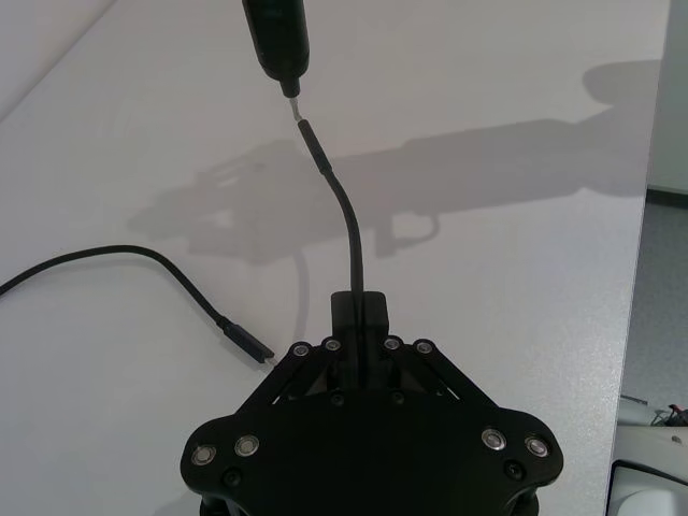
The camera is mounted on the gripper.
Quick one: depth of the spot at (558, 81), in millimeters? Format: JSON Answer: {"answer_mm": 360}
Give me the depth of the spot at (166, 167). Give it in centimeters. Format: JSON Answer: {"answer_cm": 34}
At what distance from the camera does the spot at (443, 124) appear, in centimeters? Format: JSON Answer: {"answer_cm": 34}
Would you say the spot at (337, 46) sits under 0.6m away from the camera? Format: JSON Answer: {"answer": true}
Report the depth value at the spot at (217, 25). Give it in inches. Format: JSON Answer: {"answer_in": 19}
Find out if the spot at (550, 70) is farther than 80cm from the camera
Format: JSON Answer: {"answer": false}
